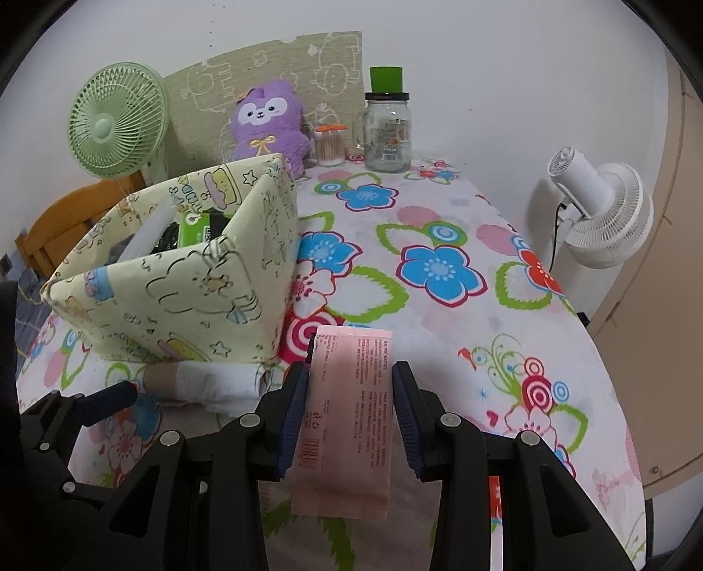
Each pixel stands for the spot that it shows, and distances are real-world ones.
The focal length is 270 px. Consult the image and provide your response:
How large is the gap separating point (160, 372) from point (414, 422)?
0.17 m

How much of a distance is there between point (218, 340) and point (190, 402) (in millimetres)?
50

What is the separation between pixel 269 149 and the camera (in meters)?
0.38

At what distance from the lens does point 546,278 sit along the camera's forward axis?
218mm

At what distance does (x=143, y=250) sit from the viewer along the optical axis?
16.3 centimetres

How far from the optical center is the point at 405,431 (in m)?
0.09

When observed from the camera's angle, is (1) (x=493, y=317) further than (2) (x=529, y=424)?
Yes

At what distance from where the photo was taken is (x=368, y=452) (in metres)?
0.10

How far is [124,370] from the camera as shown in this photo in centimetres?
17.1

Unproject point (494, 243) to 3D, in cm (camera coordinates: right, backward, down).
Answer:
(15.8, -26.0, -6.2)

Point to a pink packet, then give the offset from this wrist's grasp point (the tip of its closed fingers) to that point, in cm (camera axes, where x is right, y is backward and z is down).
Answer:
[346,422], offset (-0.2, 2.3, 1.5)

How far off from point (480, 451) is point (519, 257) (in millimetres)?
246

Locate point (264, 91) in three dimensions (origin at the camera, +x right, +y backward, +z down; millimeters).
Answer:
(-163, -384, -403)

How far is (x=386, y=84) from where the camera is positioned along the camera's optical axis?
315mm

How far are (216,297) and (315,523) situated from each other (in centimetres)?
12.8

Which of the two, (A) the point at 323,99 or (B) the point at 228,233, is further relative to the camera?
(A) the point at 323,99

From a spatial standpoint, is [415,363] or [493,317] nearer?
[415,363]

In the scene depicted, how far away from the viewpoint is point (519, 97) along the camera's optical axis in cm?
39.0
